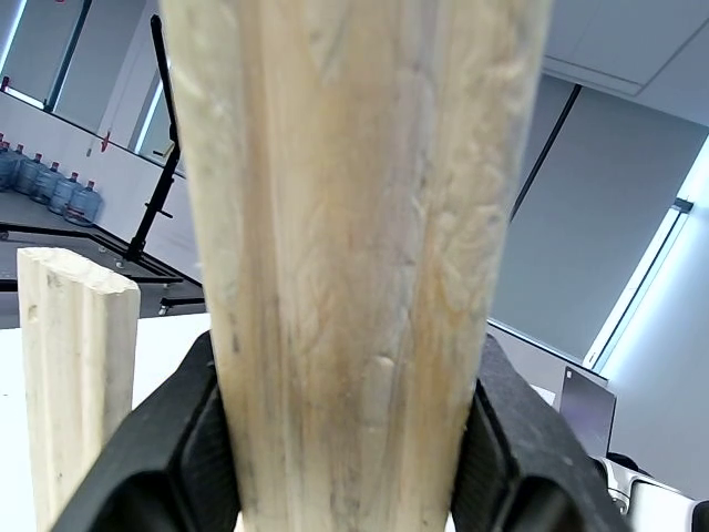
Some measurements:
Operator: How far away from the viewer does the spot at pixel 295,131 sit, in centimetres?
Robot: 4.9 cm.
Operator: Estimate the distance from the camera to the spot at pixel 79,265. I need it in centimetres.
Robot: 12.8 cm.
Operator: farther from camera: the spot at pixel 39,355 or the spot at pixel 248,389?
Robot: The spot at pixel 39,355.
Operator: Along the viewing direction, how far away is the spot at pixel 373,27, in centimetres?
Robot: 4.5 cm.
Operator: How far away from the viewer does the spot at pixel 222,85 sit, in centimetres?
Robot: 4.8 cm.
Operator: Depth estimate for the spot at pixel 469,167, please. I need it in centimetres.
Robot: 5.2 cm.
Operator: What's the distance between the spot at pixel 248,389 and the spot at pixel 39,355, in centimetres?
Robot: 12.0 cm.
